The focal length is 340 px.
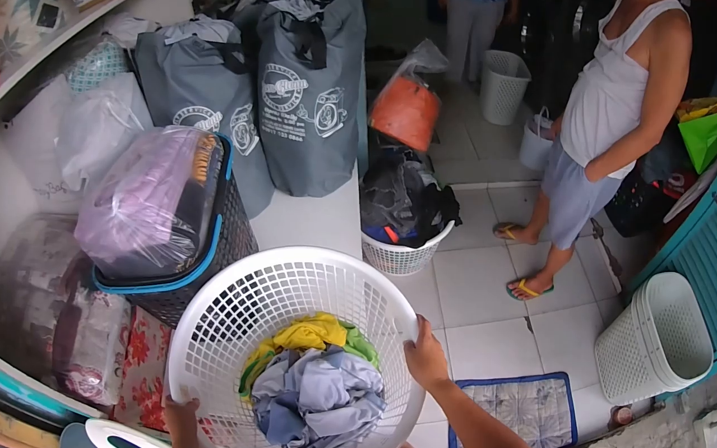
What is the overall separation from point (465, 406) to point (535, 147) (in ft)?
5.503

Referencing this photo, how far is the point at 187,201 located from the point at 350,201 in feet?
2.144

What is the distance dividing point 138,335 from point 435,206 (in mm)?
1111

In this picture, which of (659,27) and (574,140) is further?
(574,140)

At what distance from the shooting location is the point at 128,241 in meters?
0.491

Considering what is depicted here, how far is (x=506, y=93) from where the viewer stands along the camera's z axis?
1.836 metres

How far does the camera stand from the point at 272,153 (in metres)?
1.048

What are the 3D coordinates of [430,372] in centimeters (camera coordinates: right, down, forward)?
(10.4, 22.1, 46.6)

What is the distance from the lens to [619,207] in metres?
1.421

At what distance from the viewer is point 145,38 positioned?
0.648m

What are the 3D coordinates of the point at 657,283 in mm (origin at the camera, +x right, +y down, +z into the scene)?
(1178, 256, 965)

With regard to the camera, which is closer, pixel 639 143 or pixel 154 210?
pixel 154 210

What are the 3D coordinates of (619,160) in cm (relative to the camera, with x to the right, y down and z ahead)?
(68.0, -16.3, 69.8)

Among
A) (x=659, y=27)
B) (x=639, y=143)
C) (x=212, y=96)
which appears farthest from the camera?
(x=212, y=96)

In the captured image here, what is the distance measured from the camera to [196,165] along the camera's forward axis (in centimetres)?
67.0

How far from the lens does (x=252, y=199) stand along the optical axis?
3.440 ft

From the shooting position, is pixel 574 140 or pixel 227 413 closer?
pixel 227 413

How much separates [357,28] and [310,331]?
82.0cm

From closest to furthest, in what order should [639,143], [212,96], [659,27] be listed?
[659,27]
[639,143]
[212,96]

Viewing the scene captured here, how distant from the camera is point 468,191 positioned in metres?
1.739

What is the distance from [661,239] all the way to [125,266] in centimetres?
192.3

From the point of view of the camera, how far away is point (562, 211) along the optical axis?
36.62 inches

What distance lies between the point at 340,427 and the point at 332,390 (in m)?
0.083
